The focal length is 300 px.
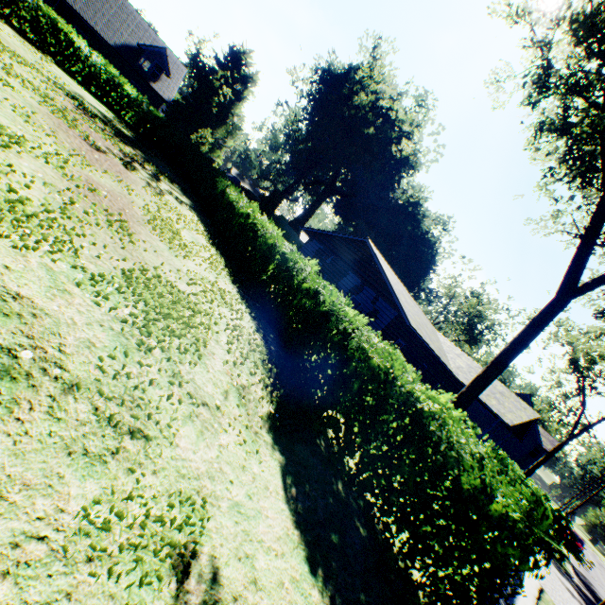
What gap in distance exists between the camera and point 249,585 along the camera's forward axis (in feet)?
12.6

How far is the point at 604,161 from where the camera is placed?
43.4ft

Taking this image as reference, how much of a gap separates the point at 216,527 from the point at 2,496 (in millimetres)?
2440

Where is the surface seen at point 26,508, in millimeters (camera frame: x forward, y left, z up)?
(2822, 2571, -1918)

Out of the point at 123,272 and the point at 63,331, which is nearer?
the point at 63,331

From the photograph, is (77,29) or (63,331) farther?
(77,29)

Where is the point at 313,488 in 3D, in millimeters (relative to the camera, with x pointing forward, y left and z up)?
(6473, -233, -3975)

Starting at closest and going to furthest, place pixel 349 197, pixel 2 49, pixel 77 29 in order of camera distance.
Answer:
1. pixel 2 49
2. pixel 77 29
3. pixel 349 197

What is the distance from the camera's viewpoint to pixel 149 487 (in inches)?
150

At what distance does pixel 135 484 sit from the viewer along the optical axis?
368cm

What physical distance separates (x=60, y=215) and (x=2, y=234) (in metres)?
1.79

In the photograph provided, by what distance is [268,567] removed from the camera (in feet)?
13.9

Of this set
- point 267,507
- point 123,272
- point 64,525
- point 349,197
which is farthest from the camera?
point 349,197

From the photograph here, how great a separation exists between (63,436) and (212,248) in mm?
9851

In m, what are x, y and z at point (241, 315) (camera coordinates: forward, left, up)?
(8.91, 1.80, -0.38)

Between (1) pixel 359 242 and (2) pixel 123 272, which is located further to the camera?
(1) pixel 359 242

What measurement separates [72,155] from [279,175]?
7332 cm

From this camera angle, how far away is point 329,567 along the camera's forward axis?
200 inches

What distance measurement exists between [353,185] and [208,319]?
5301cm

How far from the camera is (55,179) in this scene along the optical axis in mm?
6527

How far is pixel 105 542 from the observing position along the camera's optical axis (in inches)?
121

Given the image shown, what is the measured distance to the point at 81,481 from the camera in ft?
10.7

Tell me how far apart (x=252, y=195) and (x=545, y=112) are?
104 ft
